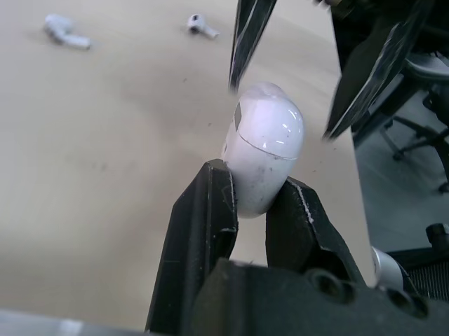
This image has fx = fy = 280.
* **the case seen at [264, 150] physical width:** 0.02 m
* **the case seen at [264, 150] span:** 0.04 m
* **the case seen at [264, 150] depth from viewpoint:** 0.08 m
